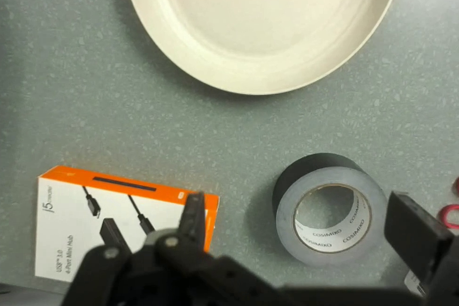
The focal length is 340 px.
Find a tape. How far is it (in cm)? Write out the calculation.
Location: (323, 247)
Opposite edges: (317, 153), (342, 261)
Apparent span = √((342 − 317)² + (261 − 153)²) = 111 px
Physical span ≈ 12.4 cm
Depth = focal length × physical span ÷ apparent span = 340 × 12.4 ÷ 111 = 38.0 cm
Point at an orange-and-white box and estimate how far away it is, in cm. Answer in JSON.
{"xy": [96, 205], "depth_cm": 37.4}
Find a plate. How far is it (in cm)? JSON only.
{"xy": [258, 42], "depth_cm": 35.5}
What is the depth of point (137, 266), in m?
0.111
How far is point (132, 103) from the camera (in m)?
0.385
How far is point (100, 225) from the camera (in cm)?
38.1
